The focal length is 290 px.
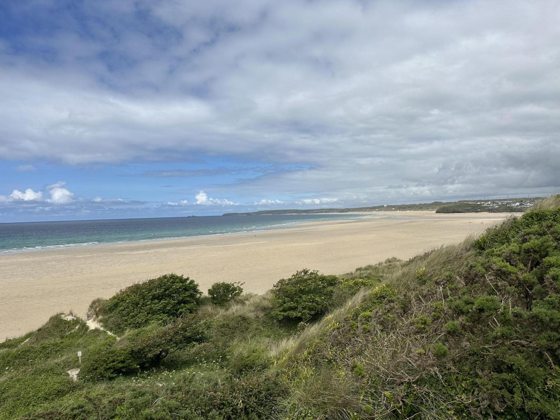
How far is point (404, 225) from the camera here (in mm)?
48312

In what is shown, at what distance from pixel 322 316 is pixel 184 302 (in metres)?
3.99

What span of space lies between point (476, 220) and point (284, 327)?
191 feet

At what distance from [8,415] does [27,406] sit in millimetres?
187

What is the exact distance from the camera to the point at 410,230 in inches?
1519

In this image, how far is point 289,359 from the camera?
4.53 m

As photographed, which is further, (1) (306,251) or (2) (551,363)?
(1) (306,251)

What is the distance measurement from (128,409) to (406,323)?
359cm

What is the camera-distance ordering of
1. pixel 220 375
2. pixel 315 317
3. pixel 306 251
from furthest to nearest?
pixel 306 251
pixel 315 317
pixel 220 375

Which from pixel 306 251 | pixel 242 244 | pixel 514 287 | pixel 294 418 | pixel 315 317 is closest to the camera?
pixel 294 418

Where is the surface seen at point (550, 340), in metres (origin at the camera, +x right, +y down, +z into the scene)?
(2.53, 1.22, 2.76)

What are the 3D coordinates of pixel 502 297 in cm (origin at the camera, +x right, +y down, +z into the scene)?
(284, 111, 375)

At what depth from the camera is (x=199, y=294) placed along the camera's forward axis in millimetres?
9352

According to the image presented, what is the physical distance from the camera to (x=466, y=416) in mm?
2633

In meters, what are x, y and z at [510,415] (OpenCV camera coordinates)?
(2.00, 1.78, 2.55)

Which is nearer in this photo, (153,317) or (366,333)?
(366,333)

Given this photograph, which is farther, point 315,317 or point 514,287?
point 315,317

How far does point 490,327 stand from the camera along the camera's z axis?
10.6ft

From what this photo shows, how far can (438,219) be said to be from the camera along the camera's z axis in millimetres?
61281

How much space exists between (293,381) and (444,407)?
5.71 ft

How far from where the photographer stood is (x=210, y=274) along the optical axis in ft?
54.4

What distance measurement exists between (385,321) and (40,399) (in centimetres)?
487

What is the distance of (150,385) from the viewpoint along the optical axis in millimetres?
3889
